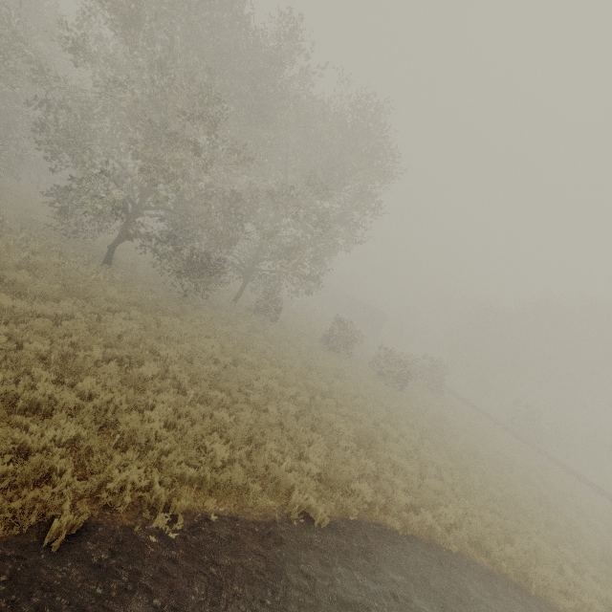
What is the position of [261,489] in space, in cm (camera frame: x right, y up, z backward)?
(-105, -433, -723)

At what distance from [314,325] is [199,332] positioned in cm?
2064

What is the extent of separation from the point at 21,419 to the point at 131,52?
15.2m

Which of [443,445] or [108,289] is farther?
[443,445]

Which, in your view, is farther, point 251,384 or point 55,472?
point 251,384

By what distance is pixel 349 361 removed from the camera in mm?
25281

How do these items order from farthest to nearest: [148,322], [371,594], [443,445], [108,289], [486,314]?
[486,314] → [443,445] → [108,289] → [148,322] → [371,594]

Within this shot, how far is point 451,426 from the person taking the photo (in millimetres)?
20812

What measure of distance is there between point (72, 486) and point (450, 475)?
13.2 meters

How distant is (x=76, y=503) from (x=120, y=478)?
74 centimetres

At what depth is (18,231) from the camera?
1462 cm

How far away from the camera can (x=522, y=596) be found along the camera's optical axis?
8047mm

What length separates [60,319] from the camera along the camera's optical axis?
998cm

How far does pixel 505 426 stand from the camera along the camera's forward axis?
28.5m

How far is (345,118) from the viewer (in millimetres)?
19469

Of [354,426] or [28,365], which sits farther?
[354,426]

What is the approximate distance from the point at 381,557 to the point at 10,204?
29.2 m

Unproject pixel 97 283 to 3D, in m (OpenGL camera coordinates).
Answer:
(-9.79, 1.05, -14.34)

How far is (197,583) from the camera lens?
186 inches

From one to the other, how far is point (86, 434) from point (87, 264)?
13.0m

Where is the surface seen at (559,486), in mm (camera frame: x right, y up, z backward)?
(15284, -10852, -18422)

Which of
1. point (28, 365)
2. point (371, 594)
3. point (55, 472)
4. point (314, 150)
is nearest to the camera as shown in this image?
point (55, 472)
